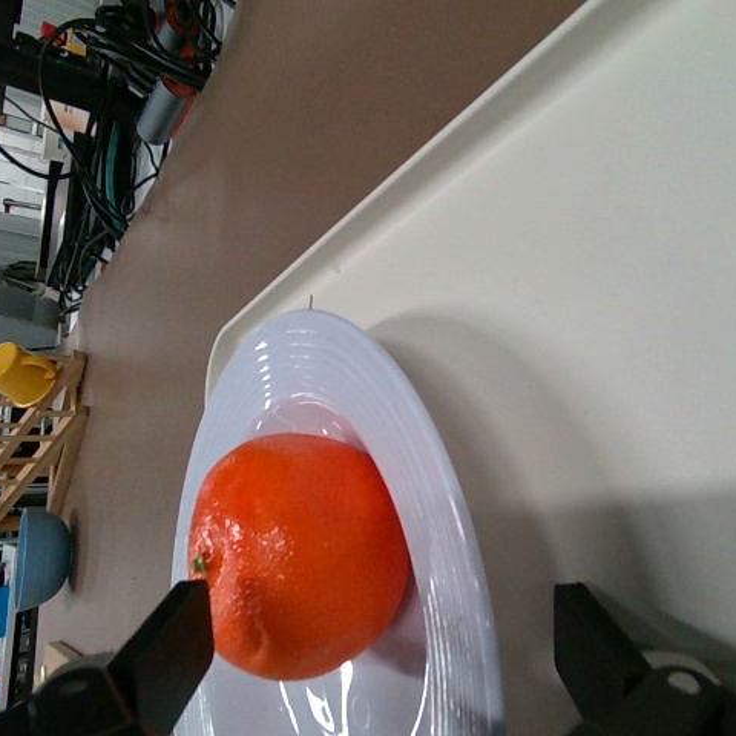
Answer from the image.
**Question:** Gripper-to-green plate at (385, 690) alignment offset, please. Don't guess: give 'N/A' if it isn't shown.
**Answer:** N/A

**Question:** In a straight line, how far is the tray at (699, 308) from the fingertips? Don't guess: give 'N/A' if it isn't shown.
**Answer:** 10.7 cm

